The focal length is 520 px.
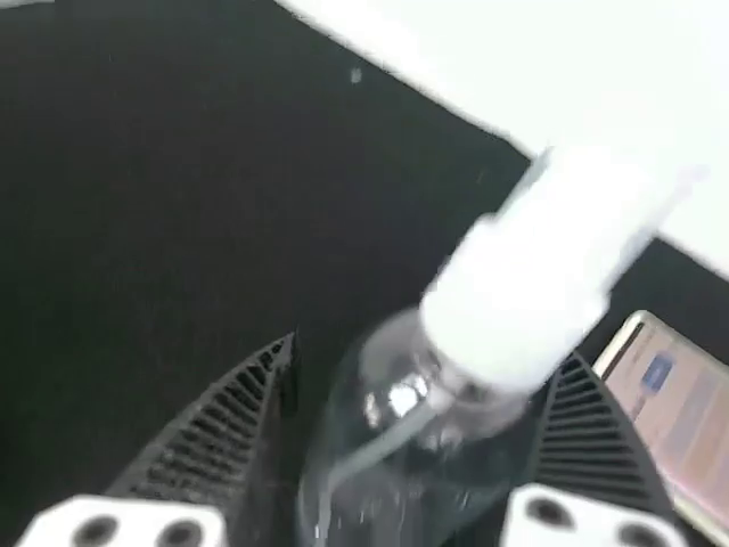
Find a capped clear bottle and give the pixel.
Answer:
(377, 455)

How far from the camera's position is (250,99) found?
282 millimetres

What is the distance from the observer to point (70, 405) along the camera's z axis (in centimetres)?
16.5

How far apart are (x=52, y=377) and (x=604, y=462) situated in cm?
16.3

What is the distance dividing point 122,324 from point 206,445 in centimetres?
11.0

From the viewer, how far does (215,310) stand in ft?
0.640

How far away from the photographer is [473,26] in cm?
33.2

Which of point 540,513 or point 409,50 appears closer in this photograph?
point 540,513

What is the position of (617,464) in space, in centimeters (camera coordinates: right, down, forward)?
(4.3, 3.2, 8.5)

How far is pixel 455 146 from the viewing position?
296mm

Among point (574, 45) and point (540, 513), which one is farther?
point (574, 45)

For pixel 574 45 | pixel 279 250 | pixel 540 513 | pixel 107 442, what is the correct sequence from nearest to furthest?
pixel 540 513, pixel 107 442, pixel 279 250, pixel 574 45

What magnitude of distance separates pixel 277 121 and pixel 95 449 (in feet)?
0.593

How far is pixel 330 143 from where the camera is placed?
0.273 m

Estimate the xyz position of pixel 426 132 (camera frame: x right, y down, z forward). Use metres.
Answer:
(0.040, -0.078, 0.298)

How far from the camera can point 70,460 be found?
155mm

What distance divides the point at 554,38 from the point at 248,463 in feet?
1.006

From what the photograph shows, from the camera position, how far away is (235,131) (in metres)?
0.262
